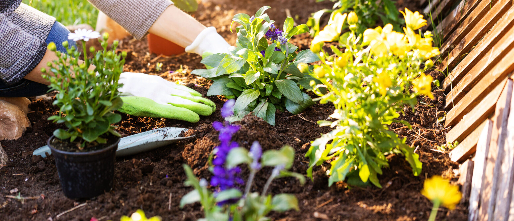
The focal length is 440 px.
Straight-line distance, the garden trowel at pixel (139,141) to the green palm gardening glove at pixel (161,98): 139 mm.
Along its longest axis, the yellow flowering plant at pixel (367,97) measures 259 mm.
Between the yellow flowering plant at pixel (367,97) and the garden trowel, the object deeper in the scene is the garden trowel.
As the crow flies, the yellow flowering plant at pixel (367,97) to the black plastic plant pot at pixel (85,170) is 412 mm.
